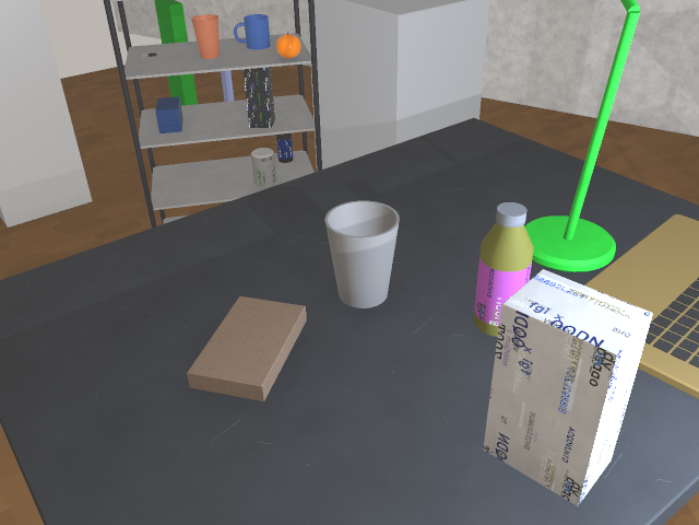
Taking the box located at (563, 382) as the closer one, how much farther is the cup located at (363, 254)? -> Roughly 22.8 centimetres farther from the camera.
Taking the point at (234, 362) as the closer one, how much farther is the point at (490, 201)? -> Roughly 31.9 centimetres farther from the camera.
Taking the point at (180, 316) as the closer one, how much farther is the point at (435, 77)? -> Roughly 146.6 centimetres farther from the camera.
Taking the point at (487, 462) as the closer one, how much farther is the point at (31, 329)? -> Roughly 17.3 centimetres farther from the camera.
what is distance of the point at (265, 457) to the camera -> The depth is 61.3 centimetres.
